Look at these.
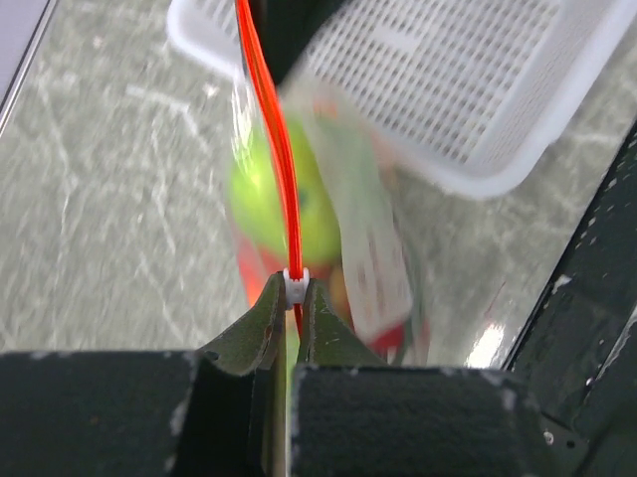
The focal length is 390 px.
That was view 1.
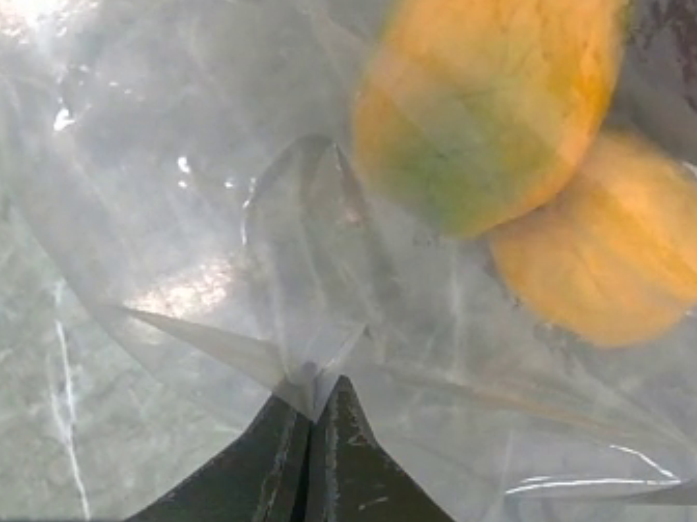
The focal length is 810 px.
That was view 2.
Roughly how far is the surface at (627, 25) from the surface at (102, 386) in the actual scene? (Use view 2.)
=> 19.1 cm.
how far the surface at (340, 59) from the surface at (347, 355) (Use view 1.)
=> 40.7 cm.
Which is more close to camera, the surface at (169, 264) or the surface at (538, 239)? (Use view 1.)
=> The surface at (538, 239).
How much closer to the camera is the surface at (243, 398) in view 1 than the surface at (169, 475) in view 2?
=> 23.4 cm.
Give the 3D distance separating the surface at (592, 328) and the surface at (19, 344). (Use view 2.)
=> 17.7 cm.
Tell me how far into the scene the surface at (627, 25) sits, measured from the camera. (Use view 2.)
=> 19.3 cm.
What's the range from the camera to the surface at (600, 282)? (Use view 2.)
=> 21.9 cm.
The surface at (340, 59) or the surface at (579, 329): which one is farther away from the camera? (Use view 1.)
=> The surface at (340, 59).
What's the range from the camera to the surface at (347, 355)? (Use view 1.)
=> 7.8 cm.
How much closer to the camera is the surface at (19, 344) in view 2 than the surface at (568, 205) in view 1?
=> 9.4 cm.
